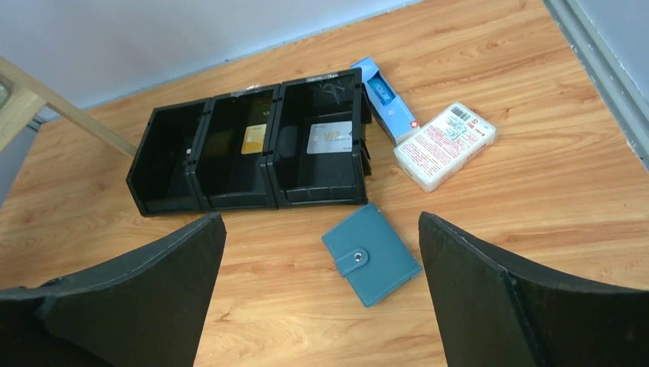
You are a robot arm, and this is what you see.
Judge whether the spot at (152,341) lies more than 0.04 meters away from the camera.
Yes
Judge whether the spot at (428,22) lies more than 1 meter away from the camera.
No
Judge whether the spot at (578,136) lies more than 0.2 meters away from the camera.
Yes
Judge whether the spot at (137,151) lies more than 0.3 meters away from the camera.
Yes
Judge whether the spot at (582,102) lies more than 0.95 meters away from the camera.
No
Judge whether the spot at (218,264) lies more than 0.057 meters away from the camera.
Yes
